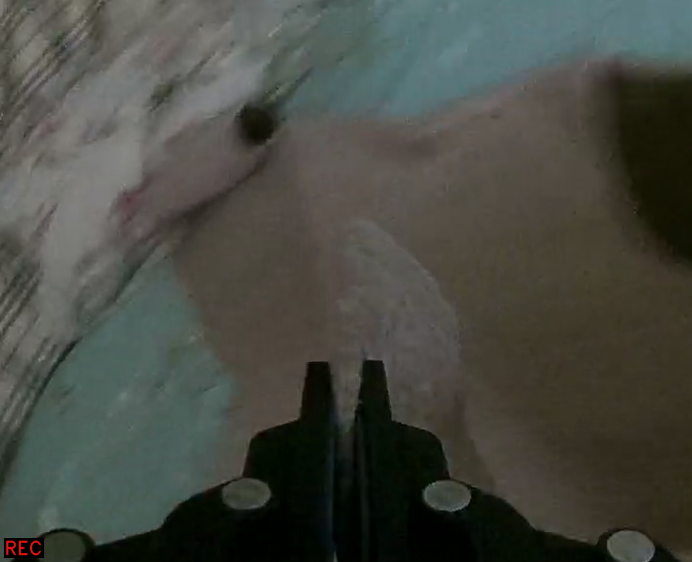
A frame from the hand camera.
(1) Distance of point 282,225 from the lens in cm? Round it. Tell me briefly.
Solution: It's roughly 41cm from the lens.
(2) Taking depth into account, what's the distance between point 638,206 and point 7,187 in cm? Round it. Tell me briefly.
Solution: Looks like 59cm.
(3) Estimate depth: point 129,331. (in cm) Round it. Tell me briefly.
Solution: Point 129,331 sits about 49cm away.
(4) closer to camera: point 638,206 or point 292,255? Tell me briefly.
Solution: Looks like point 638,206.
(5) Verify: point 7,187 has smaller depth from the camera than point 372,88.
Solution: no
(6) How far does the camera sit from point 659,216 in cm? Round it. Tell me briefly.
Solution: Its depth is about 22cm.
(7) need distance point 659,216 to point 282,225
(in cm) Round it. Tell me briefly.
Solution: Best guess: 26cm.
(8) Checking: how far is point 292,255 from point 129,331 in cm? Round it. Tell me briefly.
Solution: Looks like 20cm.
